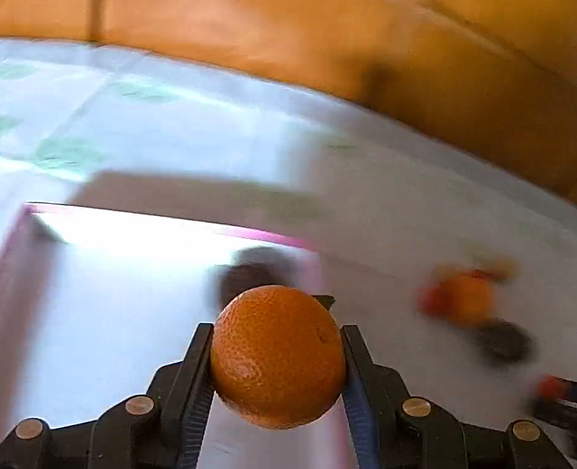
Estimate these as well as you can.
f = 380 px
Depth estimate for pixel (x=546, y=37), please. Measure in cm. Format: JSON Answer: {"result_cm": 34.7}
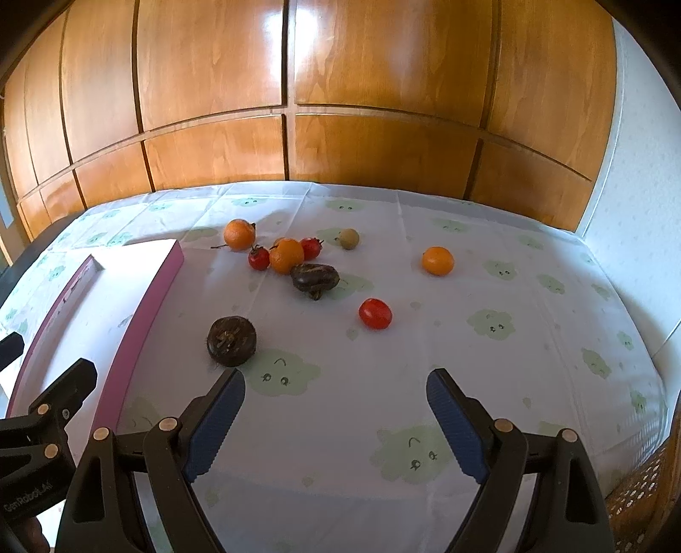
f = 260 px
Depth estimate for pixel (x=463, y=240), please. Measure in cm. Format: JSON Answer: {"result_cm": 37.0}
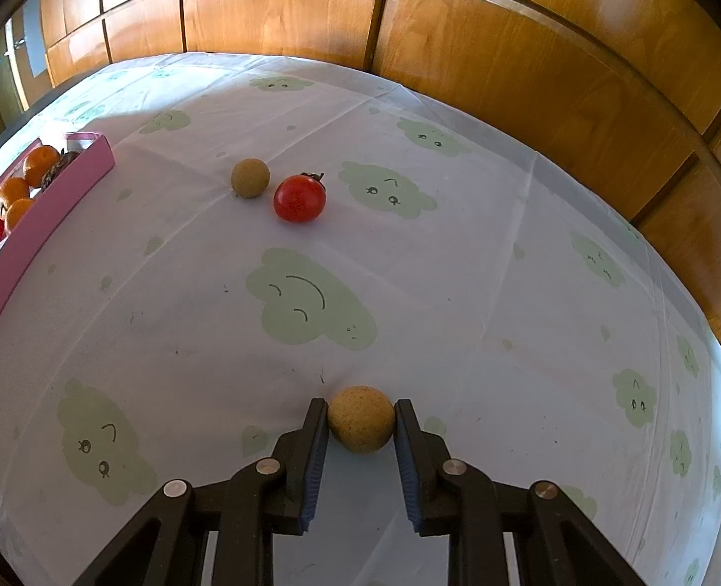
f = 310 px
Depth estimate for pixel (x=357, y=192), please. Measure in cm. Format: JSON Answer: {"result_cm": 18.8}
